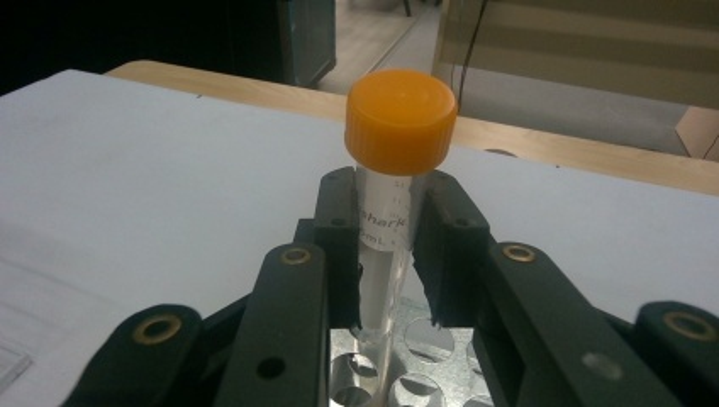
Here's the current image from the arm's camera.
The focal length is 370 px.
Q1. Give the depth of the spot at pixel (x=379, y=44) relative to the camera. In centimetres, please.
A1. 261.6 cm.

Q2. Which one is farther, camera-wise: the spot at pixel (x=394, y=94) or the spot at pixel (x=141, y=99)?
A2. The spot at pixel (x=141, y=99).

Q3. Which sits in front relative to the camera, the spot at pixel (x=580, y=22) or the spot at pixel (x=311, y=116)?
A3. The spot at pixel (x=311, y=116).

